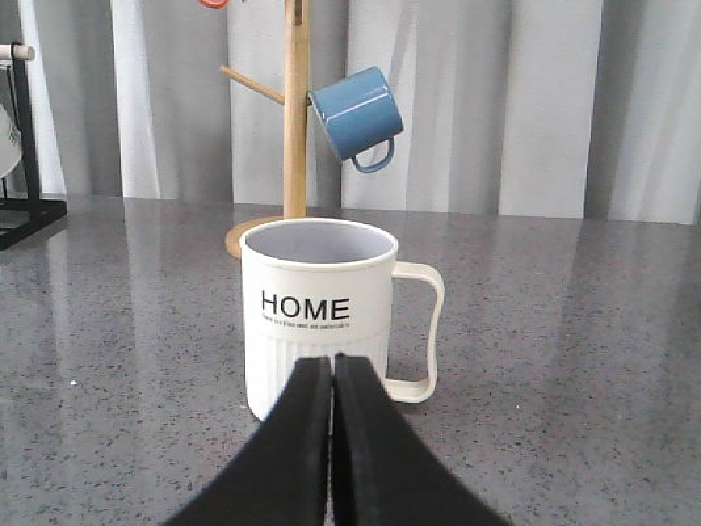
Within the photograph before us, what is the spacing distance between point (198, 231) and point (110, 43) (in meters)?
0.275

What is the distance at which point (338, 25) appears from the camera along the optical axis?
0.728 meters

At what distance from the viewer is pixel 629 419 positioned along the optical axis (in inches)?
14.31

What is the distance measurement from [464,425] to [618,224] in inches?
18.27

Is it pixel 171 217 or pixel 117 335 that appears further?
pixel 171 217

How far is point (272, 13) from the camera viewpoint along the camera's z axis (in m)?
0.719

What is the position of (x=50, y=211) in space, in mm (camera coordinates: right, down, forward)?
(-315, -54, 673)

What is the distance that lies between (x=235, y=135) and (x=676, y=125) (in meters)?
0.501

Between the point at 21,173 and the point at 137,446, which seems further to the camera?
the point at 21,173

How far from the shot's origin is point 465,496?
0.235ft

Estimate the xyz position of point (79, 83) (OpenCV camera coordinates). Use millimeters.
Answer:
(-328, -218, 773)

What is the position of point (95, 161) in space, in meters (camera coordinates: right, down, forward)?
(-0.322, -0.128, 0.807)

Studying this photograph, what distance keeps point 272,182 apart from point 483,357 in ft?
1.459

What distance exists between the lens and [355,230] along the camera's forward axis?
36.8 cm

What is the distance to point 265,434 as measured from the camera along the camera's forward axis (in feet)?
0.285

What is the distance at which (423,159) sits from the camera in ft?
2.453

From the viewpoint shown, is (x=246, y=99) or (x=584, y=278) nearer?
(x=584, y=278)

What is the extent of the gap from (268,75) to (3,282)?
0.377 m

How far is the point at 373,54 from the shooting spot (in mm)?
708

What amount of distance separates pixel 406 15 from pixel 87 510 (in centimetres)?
57.1

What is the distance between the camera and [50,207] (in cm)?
70.4

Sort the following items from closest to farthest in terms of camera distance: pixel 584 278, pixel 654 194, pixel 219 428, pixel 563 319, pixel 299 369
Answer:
pixel 299 369 → pixel 219 428 → pixel 563 319 → pixel 584 278 → pixel 654 194

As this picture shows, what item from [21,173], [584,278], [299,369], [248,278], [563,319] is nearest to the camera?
[299,369]
